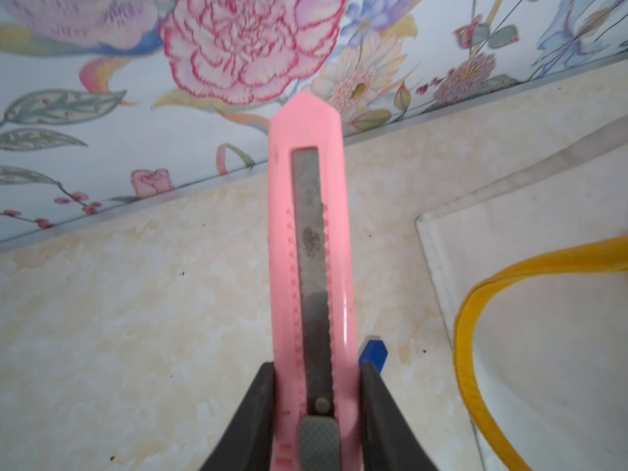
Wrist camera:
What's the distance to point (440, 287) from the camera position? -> 12.4 in
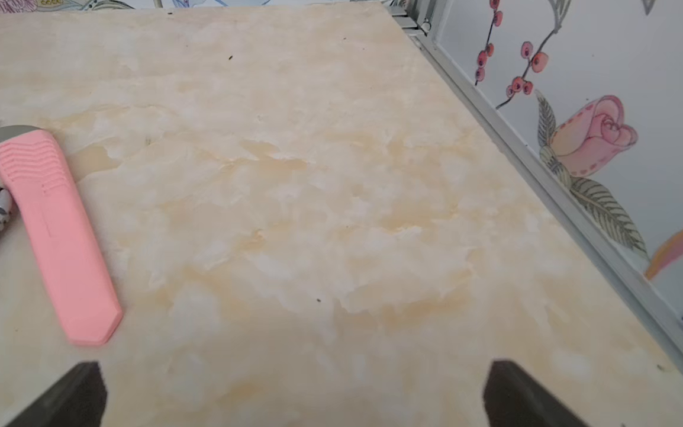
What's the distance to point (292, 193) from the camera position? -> 9.8 in
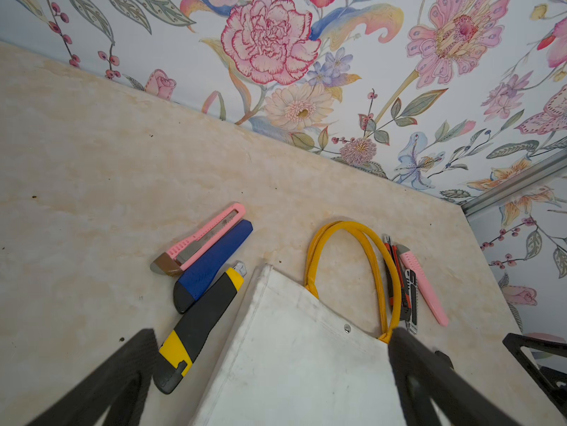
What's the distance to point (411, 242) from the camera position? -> 22.1 in
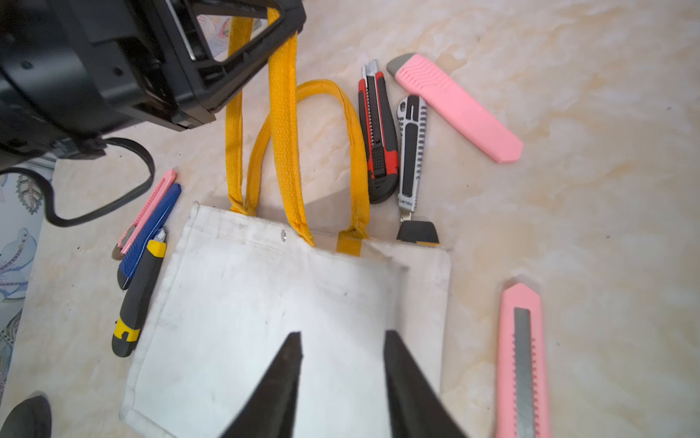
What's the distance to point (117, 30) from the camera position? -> 3.9 in
